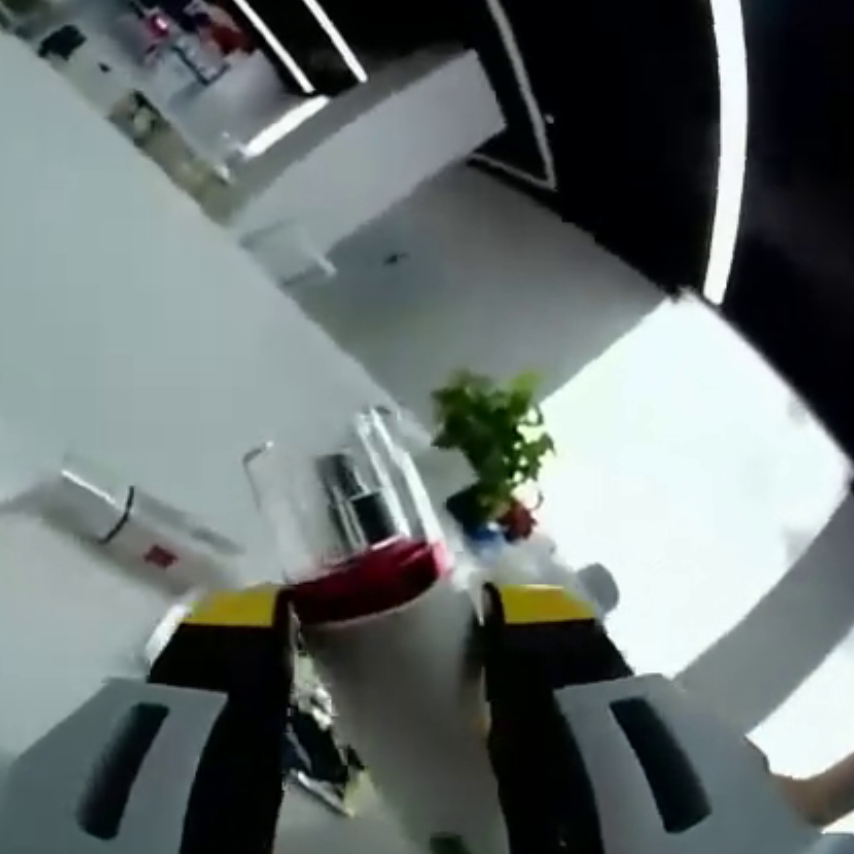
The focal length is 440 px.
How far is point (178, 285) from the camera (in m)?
0.50
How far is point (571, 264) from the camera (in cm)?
258.2
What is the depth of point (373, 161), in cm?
241.1
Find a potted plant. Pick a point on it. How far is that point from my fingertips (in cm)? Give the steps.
Where the fingertips would meet: pixel (367, 568), depth ≈ 12.4 cm
Potted plant: pixel (488, 422), depth ≈ 99.3 cm
Ahead = object depth − fingertip depth = 99.3 − 12.4 = 86.9 cm
Right of the fingertips ≈ 26.6 cm
Down from the fingertips ≈ 0.2 cm
Straight-line distance = √(ahead² + right² + down²) = √(86.9² + 26.6² + 0.2²) = 90.9 cm
